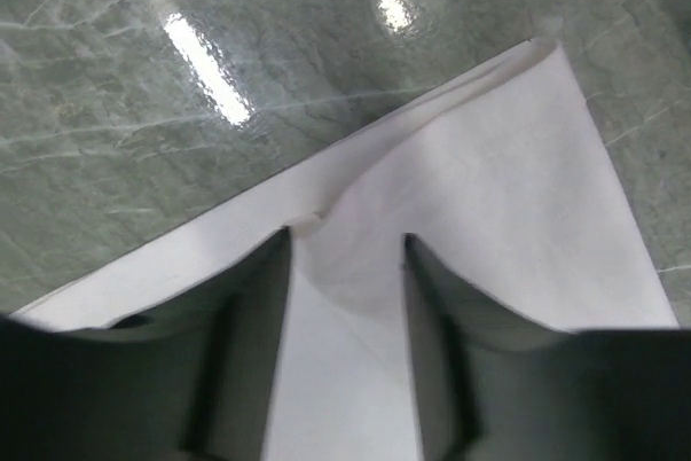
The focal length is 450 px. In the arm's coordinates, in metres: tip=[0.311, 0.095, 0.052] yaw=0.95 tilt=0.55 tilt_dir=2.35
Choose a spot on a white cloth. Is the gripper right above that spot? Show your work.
White cloth: pixel (493, 168)
Going straight down, the gripper lands at: (341, 197)
Gap right in the image ≈ 0.063 m
Gap up in the image ≈ 0.012 m
Image right, in the arm's axes = (cos(yaw), sin(yaw)) = (cos(0.95), sin(0.95)) = (0.582, 0.813)
Image up, in the arm's axes = (-sin(yaw), cos(yaw)) = (-0.813, 0.582)
Move = gap right * image right + gap up * image up = 0.063 * (0.582, 0.813) + 0.012 * (-0.813, 0.582) = (0.027, 0.058) m
Goal = tip + move = (0.311, 0.095) + (0.027, 0.058) = (0.338, 0.153) m
Distance to move = sqrt(0.027^2 + 0.058^2) = 0.064 m
Lined up (within 0.02 m)? 0.064 >= 0.02, so no
